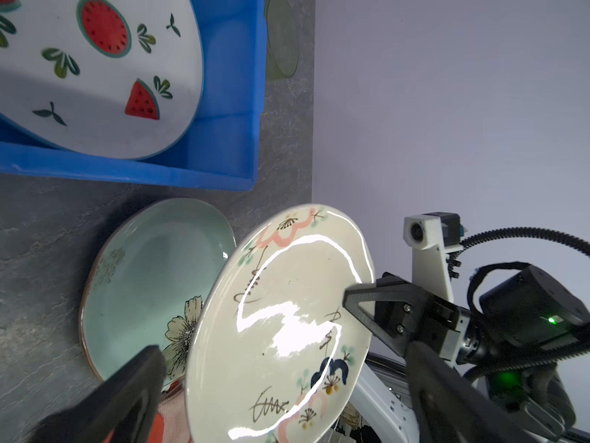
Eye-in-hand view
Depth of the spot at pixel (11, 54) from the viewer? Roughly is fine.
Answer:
It's 0.15 m away.
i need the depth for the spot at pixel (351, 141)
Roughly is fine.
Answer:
Close to 0.65 m.
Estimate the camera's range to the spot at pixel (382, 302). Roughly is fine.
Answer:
I'd estimate 0.27 m.
